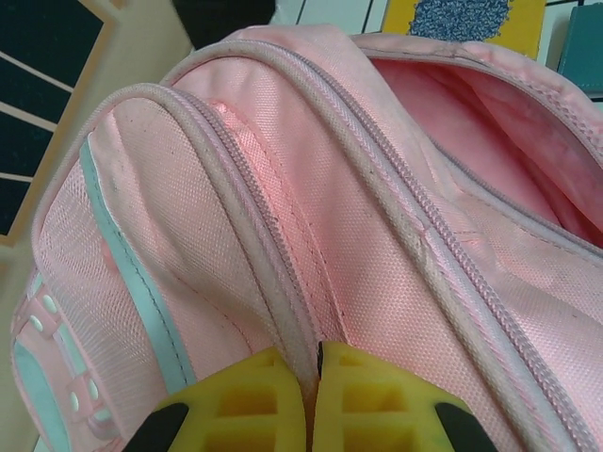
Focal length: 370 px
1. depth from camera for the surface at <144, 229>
11.1 centimeters.
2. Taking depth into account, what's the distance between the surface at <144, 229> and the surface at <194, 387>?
5.7 centimeters.
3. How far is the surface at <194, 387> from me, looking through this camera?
6.9 centimeters.
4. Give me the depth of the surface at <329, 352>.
8.3 centimeters.
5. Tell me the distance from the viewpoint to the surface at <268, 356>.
8.2 centimeters.
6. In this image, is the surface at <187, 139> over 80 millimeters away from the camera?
Yep.
